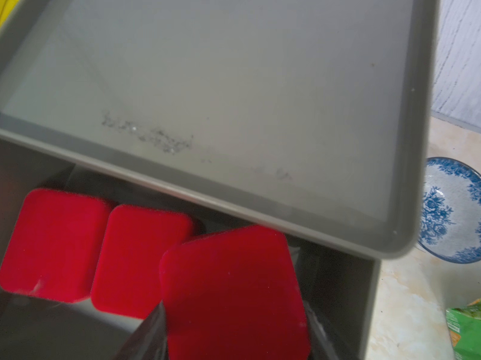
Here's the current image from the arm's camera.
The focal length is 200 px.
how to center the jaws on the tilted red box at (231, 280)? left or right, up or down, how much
That's 0.2 cm to the left and 2.4 cm up.
